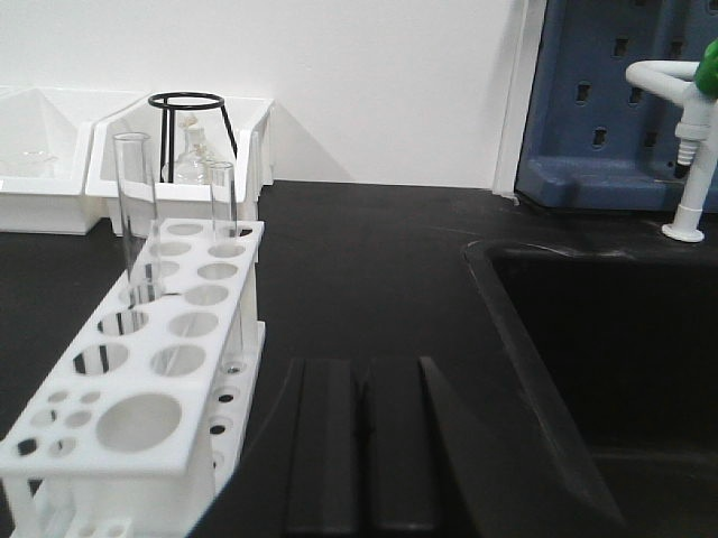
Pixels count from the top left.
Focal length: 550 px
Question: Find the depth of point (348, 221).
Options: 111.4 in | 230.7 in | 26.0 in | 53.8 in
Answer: 26.0 in

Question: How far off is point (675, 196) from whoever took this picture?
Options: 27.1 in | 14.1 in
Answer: 27.1 in

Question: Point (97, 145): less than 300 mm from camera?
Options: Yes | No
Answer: No

